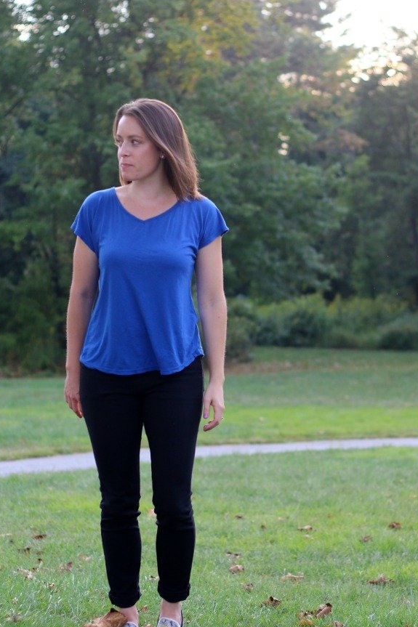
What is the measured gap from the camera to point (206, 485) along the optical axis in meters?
8.31

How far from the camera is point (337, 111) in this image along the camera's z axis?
29.1 m

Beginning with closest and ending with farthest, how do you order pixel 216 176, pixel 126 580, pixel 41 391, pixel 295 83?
pixel 126 580 → pixel 41 391 → pixel 216 176 → pixel 295 83

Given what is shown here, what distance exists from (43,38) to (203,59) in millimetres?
3818

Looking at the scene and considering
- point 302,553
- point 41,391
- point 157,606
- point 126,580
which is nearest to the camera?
point 126,580

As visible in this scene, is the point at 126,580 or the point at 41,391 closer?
the point at 126,580

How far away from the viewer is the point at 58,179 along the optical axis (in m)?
23.6

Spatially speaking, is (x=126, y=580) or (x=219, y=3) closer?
(x=126, y=580)

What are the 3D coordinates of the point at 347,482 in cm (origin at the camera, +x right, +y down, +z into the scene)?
(123, 150, 859)

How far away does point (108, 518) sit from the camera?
385 centimetres

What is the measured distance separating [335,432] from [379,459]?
9.52 ft

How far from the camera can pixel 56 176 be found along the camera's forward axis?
23754 mm

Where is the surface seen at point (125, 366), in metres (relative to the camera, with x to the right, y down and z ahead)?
(-0.32, 0.20, 3.72)

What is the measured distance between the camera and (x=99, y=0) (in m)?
22.5

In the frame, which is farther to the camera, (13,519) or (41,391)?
(41,391)

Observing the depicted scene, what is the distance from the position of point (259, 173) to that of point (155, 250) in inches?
822

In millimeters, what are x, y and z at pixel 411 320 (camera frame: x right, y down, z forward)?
(7222, 259, 34495)

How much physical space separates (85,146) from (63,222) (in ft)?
7.12

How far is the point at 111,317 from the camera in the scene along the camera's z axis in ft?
12.3

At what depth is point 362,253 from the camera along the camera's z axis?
125ft

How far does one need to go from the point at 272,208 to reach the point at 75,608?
20.7 meters

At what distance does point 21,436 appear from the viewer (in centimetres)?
1140

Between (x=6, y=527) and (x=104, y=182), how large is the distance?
17842mm
